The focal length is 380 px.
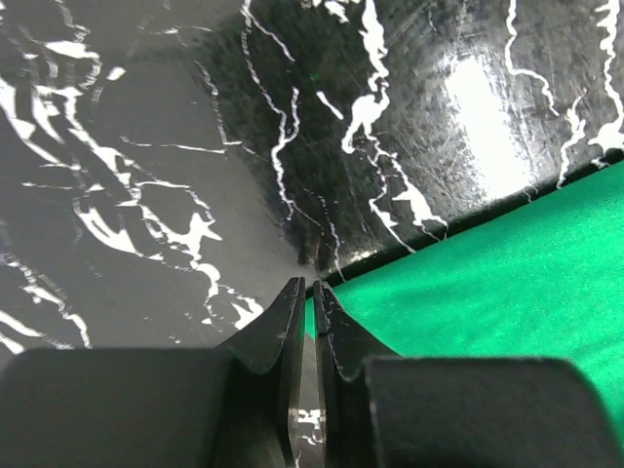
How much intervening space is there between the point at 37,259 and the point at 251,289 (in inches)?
3.88

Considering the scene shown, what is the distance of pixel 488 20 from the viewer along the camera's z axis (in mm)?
112

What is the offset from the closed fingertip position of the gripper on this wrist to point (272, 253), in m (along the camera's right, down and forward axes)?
(-0.015, -0.013, 0.008)

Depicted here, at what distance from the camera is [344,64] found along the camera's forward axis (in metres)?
0.121

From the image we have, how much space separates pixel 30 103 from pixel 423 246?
15.6 cm

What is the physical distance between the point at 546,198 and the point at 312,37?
0.098 metres

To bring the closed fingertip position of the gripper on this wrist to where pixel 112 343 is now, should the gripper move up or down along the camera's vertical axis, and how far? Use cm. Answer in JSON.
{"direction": "down", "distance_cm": 3.5}

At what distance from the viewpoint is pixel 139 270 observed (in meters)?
0.168

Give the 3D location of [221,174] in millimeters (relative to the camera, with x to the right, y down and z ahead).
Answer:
(-34, -24, 143)

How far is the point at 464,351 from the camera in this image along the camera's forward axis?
0.554 ft

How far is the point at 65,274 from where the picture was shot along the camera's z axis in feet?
0.568

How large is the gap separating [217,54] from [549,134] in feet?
0.370

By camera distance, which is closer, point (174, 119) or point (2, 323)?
point (174, 119)

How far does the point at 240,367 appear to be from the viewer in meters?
0.040

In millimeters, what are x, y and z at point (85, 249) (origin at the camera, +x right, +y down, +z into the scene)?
(-100, 5, 165)

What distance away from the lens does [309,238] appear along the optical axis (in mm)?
153

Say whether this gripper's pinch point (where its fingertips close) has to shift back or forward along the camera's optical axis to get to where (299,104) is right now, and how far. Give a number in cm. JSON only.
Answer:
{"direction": "back", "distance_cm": 2.1}

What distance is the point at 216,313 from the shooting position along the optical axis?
17.6 cm

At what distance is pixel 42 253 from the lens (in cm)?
16.9

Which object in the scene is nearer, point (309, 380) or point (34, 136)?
point (34, 136)

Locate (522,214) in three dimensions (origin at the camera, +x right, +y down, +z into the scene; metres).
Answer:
(0.076, -0.008, 0.138)

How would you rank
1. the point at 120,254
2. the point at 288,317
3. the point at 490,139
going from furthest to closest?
the point at 120,254 > the point at 490,139 > the point at 288,317

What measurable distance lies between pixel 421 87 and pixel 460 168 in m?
0.032

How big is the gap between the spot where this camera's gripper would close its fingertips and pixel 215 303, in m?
0.050

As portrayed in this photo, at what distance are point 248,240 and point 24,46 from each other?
10.1cm

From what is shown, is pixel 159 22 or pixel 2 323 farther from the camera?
pixel 2 323

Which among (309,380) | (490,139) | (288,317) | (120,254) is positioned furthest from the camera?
(309,380)
